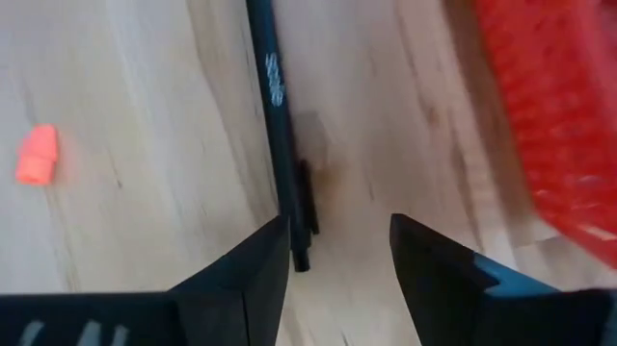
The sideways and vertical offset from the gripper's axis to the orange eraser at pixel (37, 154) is 12.7 cm left and 1.7 cm up.
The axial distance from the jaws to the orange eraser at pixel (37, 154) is 2.8 cm.
